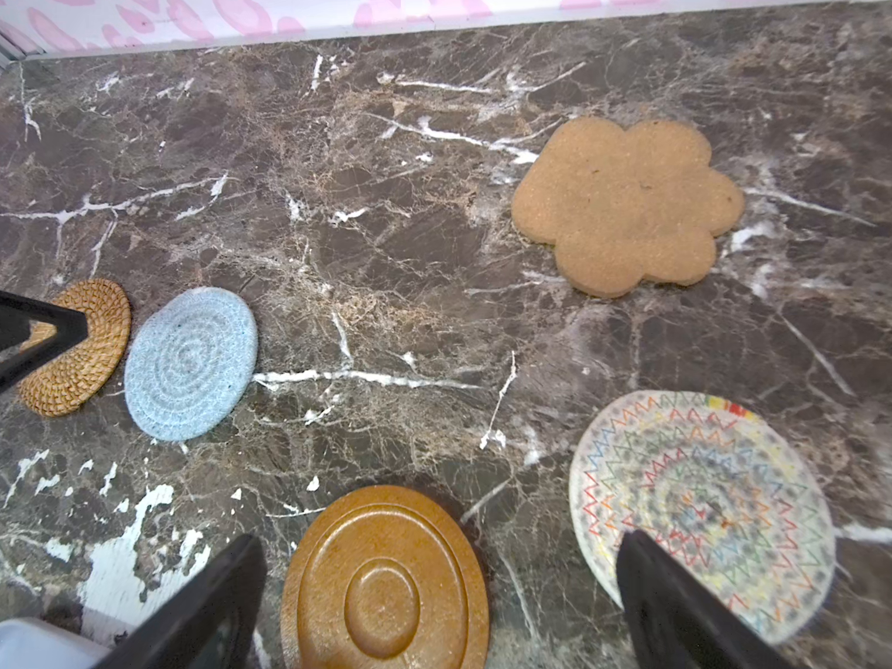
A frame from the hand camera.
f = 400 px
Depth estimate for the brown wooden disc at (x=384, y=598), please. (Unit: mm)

approx. 205 millimeters

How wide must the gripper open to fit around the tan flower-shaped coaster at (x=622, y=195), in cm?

approx. 12.1 centimeters

